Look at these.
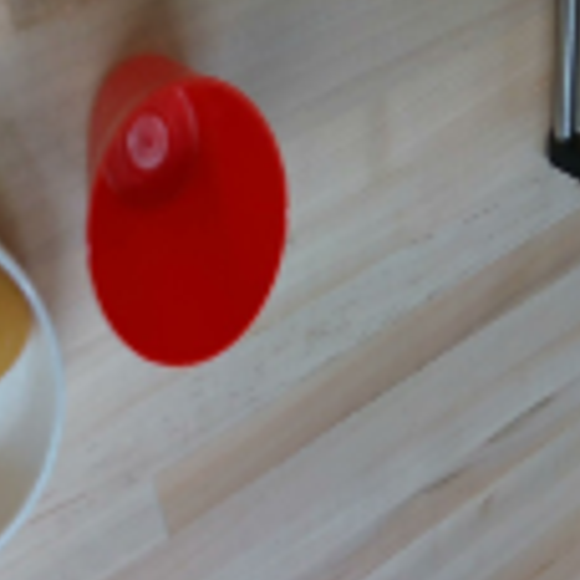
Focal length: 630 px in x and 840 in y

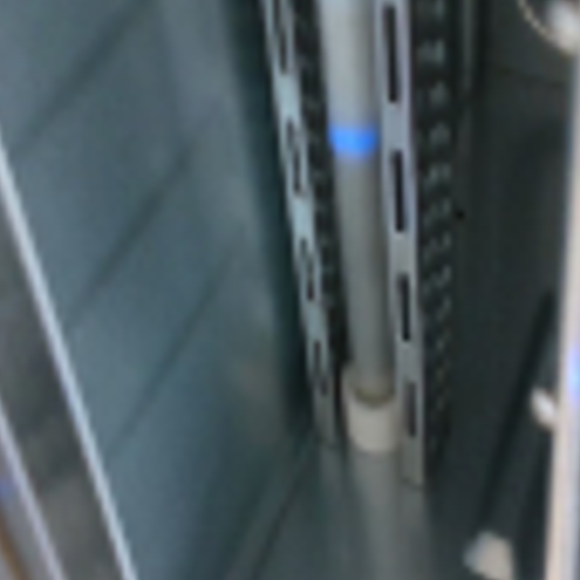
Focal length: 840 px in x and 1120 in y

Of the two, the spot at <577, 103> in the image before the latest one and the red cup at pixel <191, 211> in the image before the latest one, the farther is the spot at <577, 103> in the image before the latest one.
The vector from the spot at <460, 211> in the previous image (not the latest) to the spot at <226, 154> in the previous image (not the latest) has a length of 16.3 centimeters.
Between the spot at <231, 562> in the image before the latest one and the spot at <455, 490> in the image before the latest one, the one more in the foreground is the spot at <231, 562> in the image before the latest one.
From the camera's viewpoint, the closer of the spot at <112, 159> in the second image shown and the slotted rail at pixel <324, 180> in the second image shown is the spot at <112, 159> in the second image shown.
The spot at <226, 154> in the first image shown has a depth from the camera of 28.7 centimeters.
